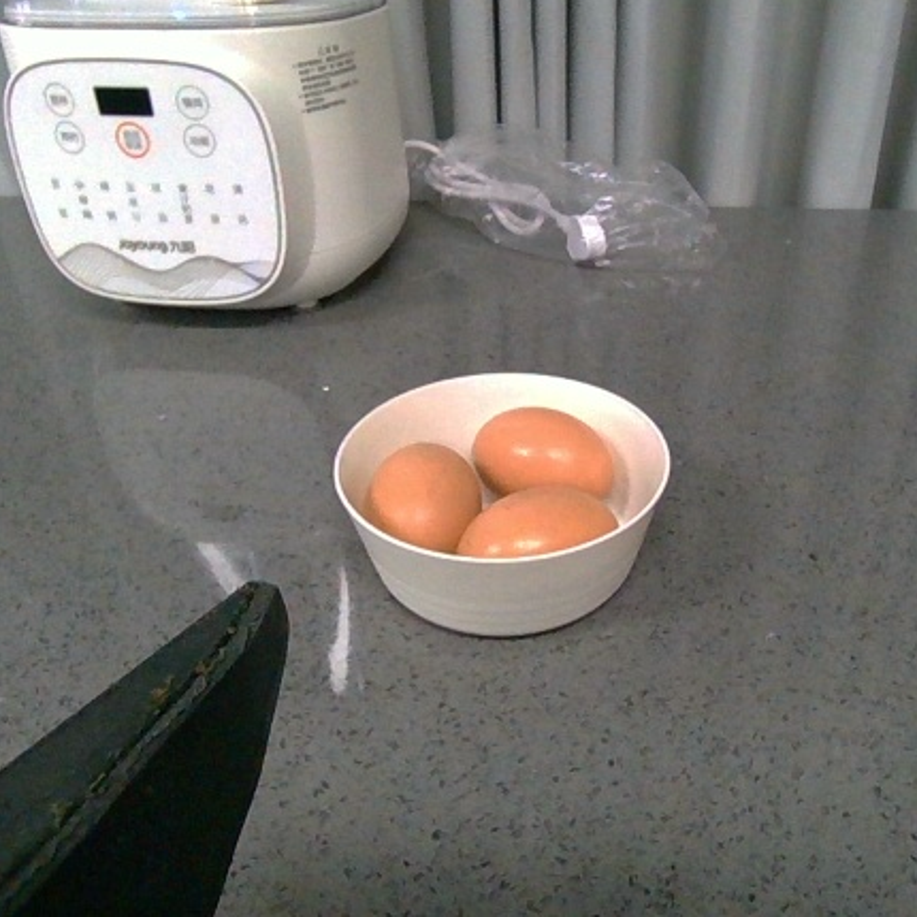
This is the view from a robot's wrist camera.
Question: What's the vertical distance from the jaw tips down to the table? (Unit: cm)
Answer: roughly 14.1 centimetres

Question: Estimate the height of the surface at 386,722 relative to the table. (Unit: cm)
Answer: roughly 0.0 centimetres

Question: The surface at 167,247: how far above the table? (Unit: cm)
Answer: roughly 5.8 centimetres

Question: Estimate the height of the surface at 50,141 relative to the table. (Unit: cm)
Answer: roughly 11.4 centimetres

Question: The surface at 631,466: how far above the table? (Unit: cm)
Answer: roughly 3.1 centimetres

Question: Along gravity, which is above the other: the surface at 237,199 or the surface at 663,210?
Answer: the surface at 237,199

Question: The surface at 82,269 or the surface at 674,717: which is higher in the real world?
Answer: the surface at 82,269

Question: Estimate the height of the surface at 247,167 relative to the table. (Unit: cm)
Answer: roughly 10.2 centimetres

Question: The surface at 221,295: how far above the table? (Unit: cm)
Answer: roughly 3.0 centimetres

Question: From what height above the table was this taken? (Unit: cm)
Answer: roughly 21.1 centimetres

